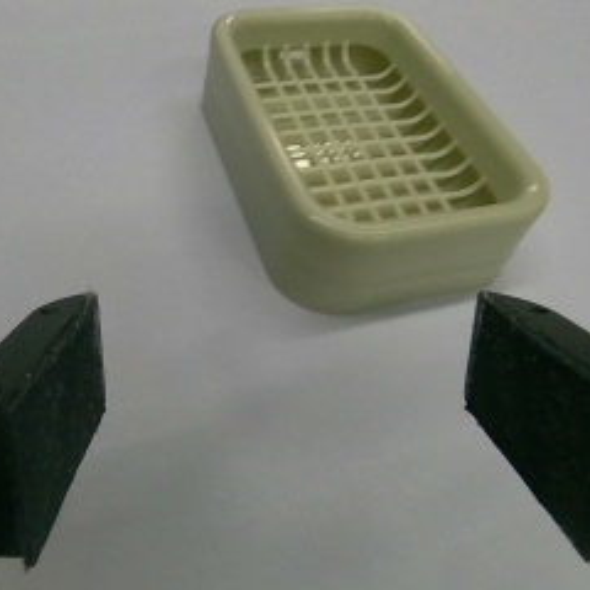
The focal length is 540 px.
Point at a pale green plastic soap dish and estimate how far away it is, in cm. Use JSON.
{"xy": [389, 183], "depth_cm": 17.9}
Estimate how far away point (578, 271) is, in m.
0.186
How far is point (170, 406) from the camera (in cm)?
14.3
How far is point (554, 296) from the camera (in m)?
0.179
